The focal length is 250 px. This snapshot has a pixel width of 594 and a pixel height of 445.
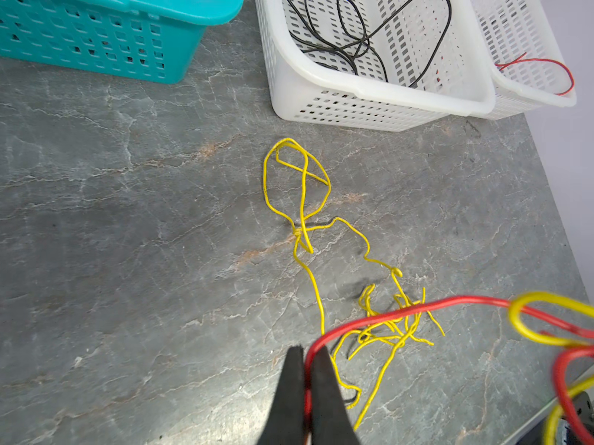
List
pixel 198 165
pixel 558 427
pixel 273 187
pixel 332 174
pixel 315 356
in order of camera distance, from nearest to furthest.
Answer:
pixel 315 356 < pixel 198 165 < pixel 273 187 < pixel 332 174 < pixel 558 427

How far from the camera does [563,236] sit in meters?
0.496

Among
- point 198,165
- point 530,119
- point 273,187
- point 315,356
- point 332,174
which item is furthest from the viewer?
point 530,119

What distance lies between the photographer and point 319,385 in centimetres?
7.1

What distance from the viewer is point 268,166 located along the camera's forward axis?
0.848 feet

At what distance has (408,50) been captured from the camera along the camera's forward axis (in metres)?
0.338

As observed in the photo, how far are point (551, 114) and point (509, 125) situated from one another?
11.9 centimetres

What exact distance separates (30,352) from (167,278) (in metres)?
0.084

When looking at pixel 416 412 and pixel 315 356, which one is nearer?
pixel 315 356

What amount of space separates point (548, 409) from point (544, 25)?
57.6 centimetres

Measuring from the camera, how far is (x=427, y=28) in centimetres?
31.9

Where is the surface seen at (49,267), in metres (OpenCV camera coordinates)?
(-0.168, 0.029, 0.174)

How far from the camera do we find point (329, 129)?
30.3cm

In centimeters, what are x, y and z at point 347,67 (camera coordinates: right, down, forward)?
(6.7, -19.3, 32.9)

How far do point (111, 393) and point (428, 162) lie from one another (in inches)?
16.55

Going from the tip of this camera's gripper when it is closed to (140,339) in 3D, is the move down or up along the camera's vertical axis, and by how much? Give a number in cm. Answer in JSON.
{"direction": "down", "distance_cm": 3.0}

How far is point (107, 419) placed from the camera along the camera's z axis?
16.9 cm

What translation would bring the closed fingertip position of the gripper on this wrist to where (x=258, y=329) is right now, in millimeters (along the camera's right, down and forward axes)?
(-34, 37, 125)

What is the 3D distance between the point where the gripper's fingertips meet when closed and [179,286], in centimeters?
14.3

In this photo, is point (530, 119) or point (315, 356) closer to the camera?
point (315, 356)

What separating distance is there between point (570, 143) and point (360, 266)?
587mm

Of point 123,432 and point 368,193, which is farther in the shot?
point 368,193

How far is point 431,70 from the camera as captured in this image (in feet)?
1.037

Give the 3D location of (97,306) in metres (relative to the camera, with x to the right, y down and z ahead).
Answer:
(-0.140, 0.055, 0.180)

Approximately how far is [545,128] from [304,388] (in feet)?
2.467

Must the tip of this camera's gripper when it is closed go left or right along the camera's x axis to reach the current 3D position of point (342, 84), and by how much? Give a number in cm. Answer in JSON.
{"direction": "right", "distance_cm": 3.2}

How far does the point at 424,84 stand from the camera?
32.3 centimetres
